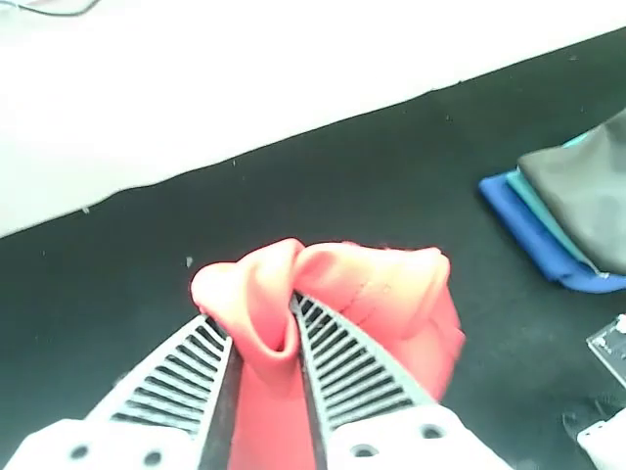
In three-dimensional space, how far apart are pixel (x=380, y=365) and pixel (x=325, y=229)? -> 0.464 m
Please tell me the depth of pixel (x=73, y=305) as seen from the camera. -> 0.527 m
Is pixel (x=172, y=315) farther from the camera than pixel (x=380, y=365)? -> yes
Which is closer to where the photo was taken from, pixel (x=525, y=73) or pixel (x=536, y=236)? -> pixel (x=536, y=236)
Report the depth value at pixel (x=325, y=229). -> 0.558 m
